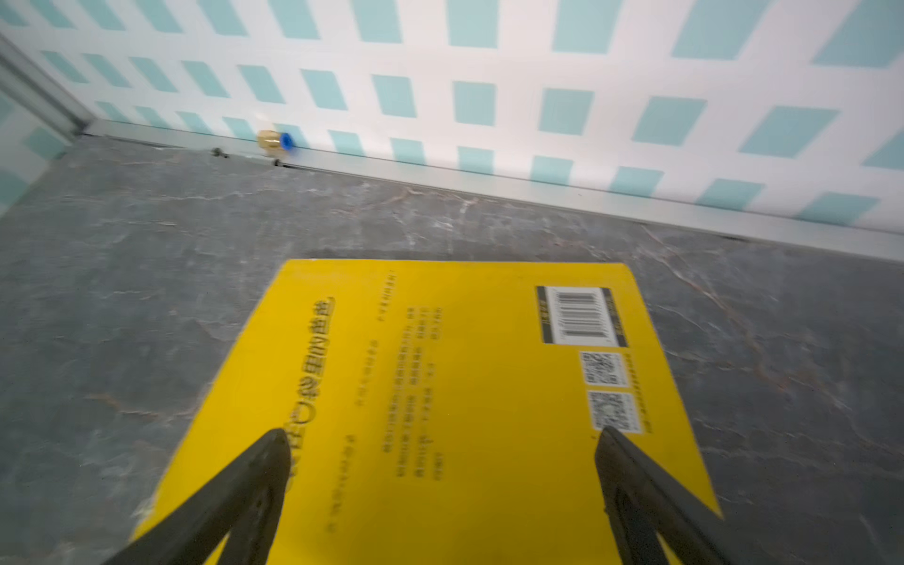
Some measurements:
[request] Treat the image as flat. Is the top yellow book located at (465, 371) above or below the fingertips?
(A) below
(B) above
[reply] B
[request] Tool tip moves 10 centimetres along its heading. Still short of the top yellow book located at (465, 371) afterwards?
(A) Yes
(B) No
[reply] B
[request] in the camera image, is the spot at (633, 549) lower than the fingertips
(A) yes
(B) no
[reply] A
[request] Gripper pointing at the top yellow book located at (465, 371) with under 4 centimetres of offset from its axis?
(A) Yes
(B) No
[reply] A
